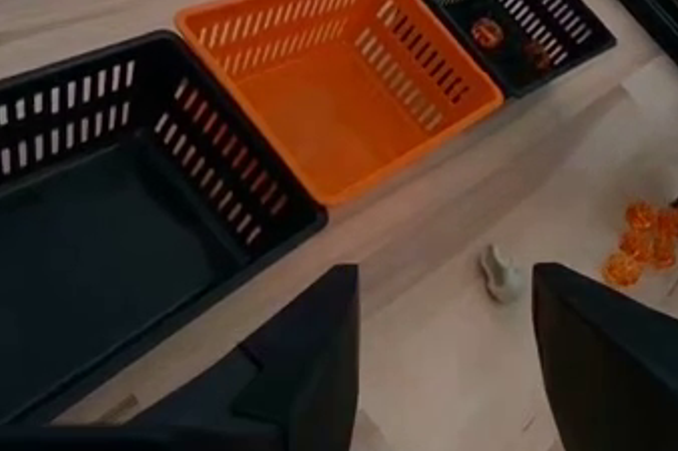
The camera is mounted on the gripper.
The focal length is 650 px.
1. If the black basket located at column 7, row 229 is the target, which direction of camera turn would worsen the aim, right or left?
right
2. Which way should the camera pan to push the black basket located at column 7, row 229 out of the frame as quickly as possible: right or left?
right
